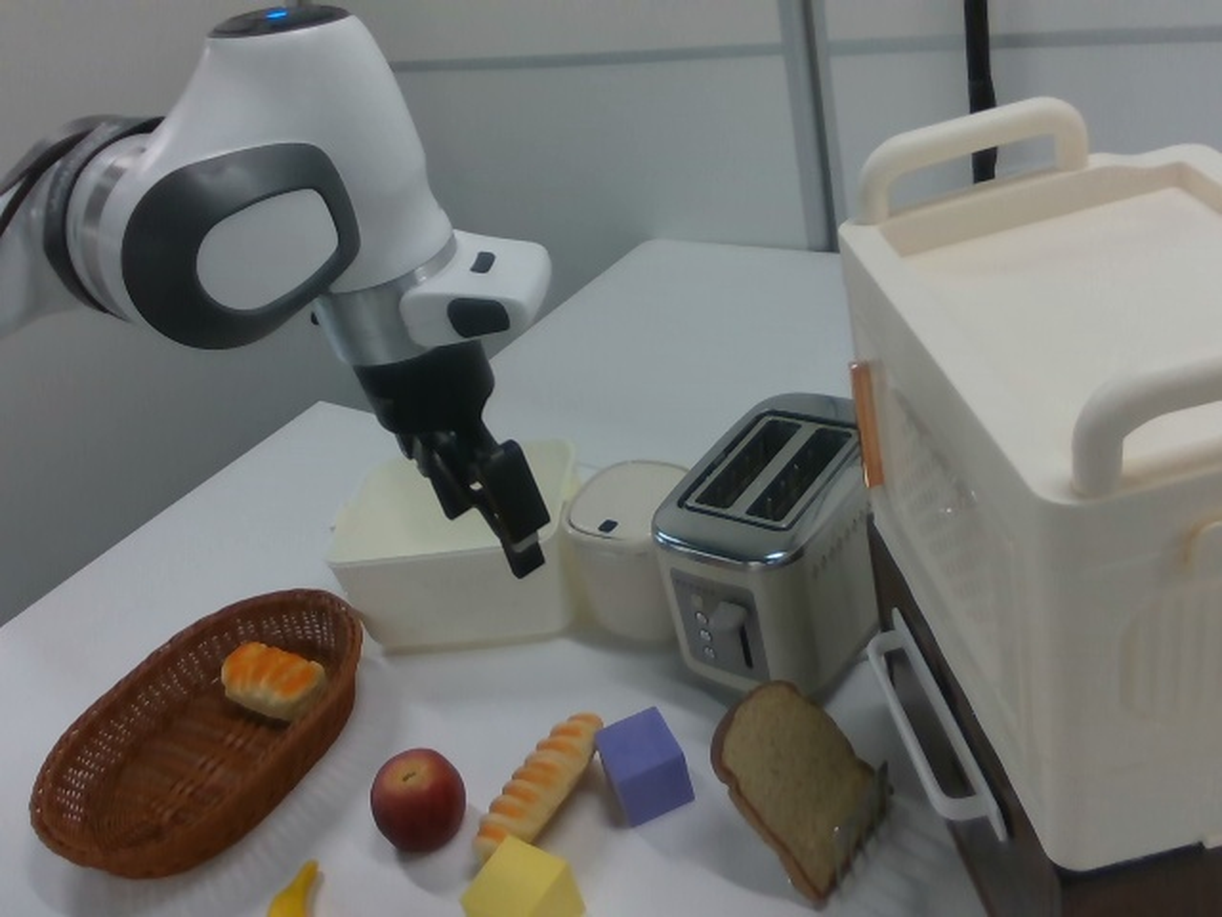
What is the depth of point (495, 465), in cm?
65.5
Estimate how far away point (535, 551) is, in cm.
71.1
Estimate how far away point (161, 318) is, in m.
0.529
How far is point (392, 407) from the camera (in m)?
0.658
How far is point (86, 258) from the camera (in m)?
0.544
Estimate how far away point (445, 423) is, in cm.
66.3
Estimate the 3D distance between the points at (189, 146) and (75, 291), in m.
0.124
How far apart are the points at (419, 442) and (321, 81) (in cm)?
23.6
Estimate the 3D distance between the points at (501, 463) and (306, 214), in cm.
18.2
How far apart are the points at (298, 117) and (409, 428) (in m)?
0.190
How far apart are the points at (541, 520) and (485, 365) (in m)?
0.096
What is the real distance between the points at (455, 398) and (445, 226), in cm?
9.7
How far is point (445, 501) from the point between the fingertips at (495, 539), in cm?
4.7
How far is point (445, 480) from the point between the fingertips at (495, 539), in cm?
5.3
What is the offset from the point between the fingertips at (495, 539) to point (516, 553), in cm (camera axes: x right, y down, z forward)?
1.8, 0.4, -5.4
